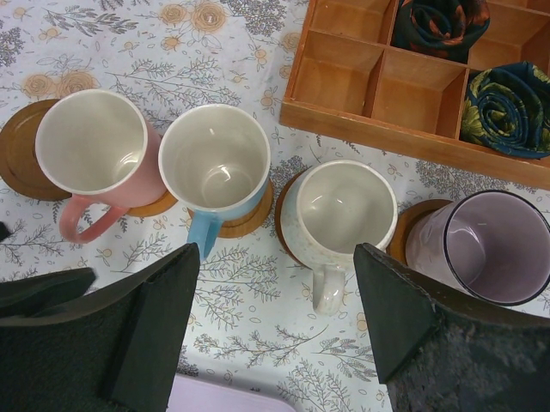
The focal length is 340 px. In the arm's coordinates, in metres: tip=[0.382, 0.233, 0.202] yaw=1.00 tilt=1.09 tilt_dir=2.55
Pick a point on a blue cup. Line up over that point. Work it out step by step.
Blue cup: at (215, 154)
Spot straight below the gripper: (274, 270)
Gap right in the image ≈ -0.056 m
Gap up in the image ≈ 0.108 m
Image right, in the arm's axes = (cos(yaw), sin(yaw)) = (cos(1.00), sin(1.00)) = (0.540, 0.841)
Image up, in the arm's axes = (-sin(yaw), cos(yaw)) = (-0.841, 0.540)
Move = gap right · image right + gap up · image up = -0.056 · (0.540, 0.841) + 0.108 · (-0.841, 0.540) = (-0.121, 0.011) m
Goal = tip + move = (0.382, 0.233) + (-0.121, 0.011) = (0.261, 0.244) m
Length of the move = √((-0.121)² + 0.011²) = 0.121 m
Lined up before the move (within 0.02 m)? 0.121 ≥ 0.02, so no
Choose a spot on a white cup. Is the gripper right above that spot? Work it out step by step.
White cup: at (340, 205)
Spot straight below the gripper: (274, 270)
Gap right in the image ≈ 0.068 m
Gap up in the image ≈ 0.065 m
Image right, in the arm's axes = (cos(yaw), sin(yaw)) = (cos(1.00), sin(1.00)) = (0.540, 0.841)
Image up, in the arm's axes = (-sin(yaw), cos(yaw)) = (-0.841, 0.540)
Move = gap right · image right + gap up · image up = 0.068 · (0.540, 0.841) + 0.065 · (-0.841, 0.540) = (-0.018, 0.092) m
Goal = tip + move = (0.382, 0.233) + (-0.018, 0.092) = (0.364, 0.325) m
Length of the move = √((-0.018)² + 0.092²) = 0.094 m
Lined up (within 0.02 m)? 0.094 ≥ 0.02, so no
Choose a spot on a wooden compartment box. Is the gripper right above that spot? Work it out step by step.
Wooden compartment box: at (362, 90)
Spot straight below the gripper: (274, 270)
Gap right in the image ≈ 0.099 m
Gap up in the image ≈ 0.199 m
Image right, in the arm's axes = (cos(yaw), sin(yaw)) = (cos(1.00), sin(1.00)) = (0.540, 0.841)
Image up, in the arm's axes = (-sin(yaw), cos(yaw)) = (-0.841, 0.540)
Move = gap right · image right + gap up · image up = 0.099 · (0.540, 0.841) + 0.199 · (-0.841, 0.540) = (-0.114, 0.191) m
Goal = tip + move = (0.382, 0.233) + (-0.114, 0.191) = (0.268, 0.424) m
Length of the move = √((-0.114)² + 0.191²) = 0.222 m
Lined up (within 0.02 m)? 0.222 ≥ 0.02, so no
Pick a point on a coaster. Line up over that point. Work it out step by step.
Coaster: at (21, 173)
Spot straight below the gripper: (274, 270)
Gap right in the image ≈ -0.256 m
Gap up in the image ≈ 0.097 m
Image right, in the arm's axes = (cos(yaw), sin(yaw)) = (cos(1.00), sin(1.00)) = (0.540, 0.841)
Image up, in the arm's axes = (-sin(yaw), cos(yaw)) = (-0.841, 0.540)
Move = gap right · image right + gap up · image up = -0.256 · (0.540, 0.841) + 0.097 · (-0.841, 0.540) = (-0.220, -0.163) m
Goal = tip + move = (0.382, 0.233) + (-0.220, -0.163) = (0.162, 0.070) m
Length of the move = √((-0.220)² + (-0.163)²) = 0.274 m
Lined up before the move (within 0.02 m)? 0.274 ≥ 0.02, so no
